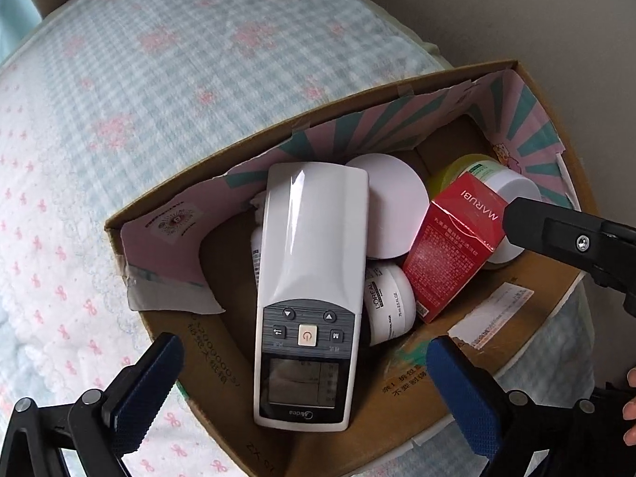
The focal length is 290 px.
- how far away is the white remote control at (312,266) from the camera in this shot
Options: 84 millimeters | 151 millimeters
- 151 millimeters
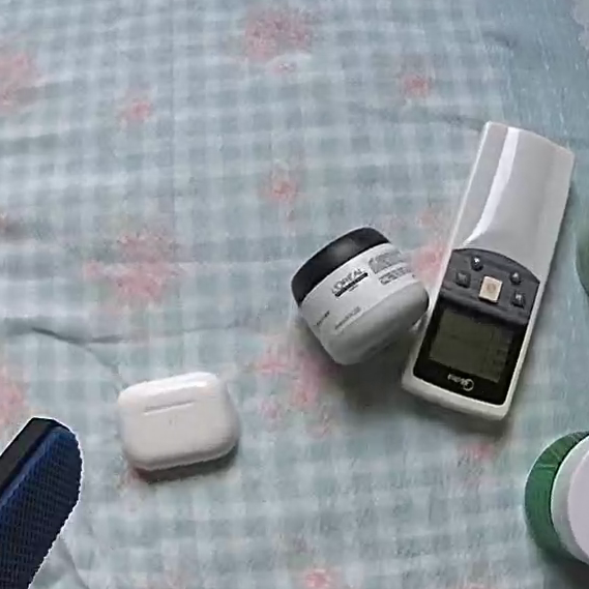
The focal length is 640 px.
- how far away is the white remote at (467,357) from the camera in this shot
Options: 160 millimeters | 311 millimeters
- 311 millimeters
